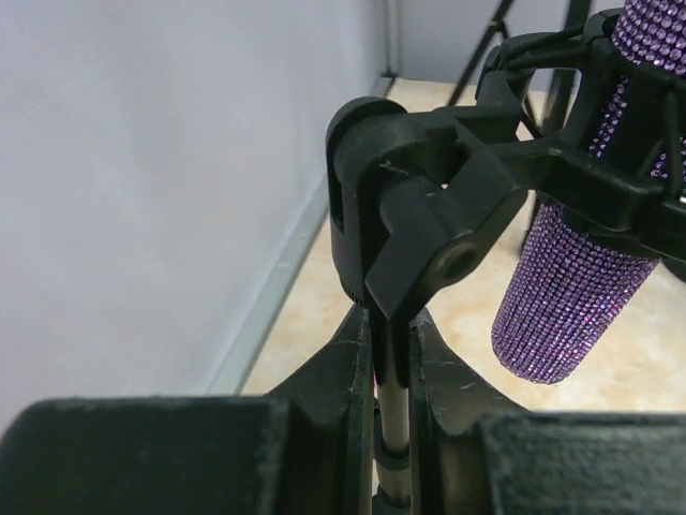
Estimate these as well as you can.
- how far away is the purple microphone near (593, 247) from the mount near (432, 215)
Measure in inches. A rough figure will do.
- Approximately 3 in
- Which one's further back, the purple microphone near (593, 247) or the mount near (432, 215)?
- The purple microphone
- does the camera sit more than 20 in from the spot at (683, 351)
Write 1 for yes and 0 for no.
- 0
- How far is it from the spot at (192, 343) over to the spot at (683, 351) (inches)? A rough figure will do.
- Approximately 16 in
